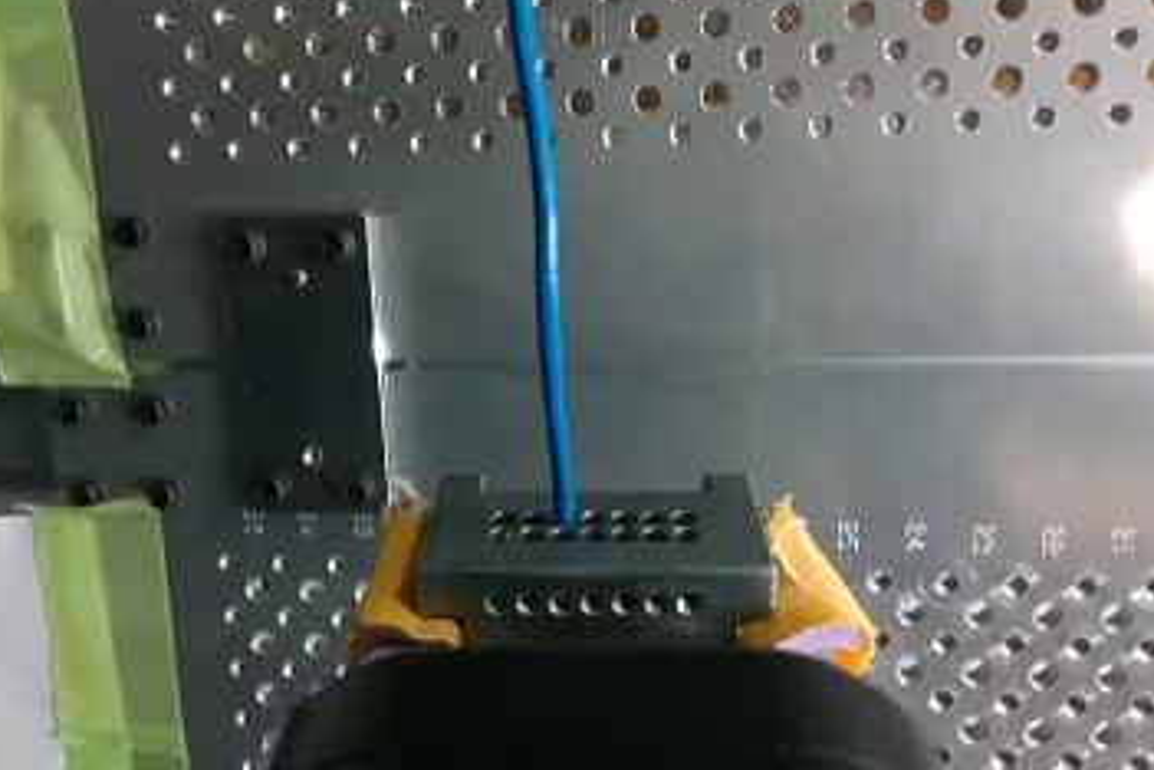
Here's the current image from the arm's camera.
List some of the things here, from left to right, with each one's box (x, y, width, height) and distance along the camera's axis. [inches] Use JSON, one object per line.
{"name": "green tape strip", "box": [36, 500, 155, 270], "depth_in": 14.0}
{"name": "black metal plate", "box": [43, 369, 184, 144], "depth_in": 13.4}
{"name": "black metal plate", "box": [214, 214, 171, 299], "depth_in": 12.5}

